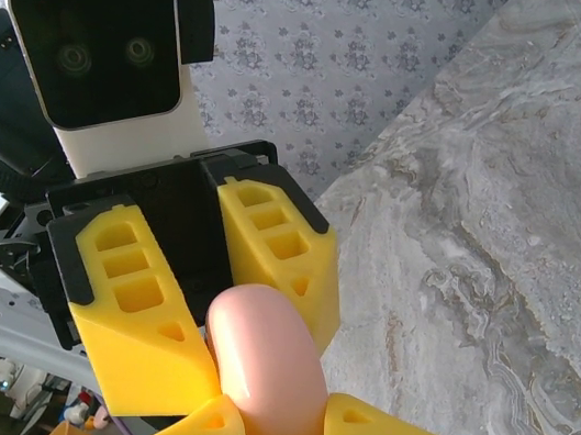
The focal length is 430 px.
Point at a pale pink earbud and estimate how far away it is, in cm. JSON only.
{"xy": [267, 356], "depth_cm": 8.4}
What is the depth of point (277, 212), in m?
0.13
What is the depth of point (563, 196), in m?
0.39
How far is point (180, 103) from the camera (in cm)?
14.4
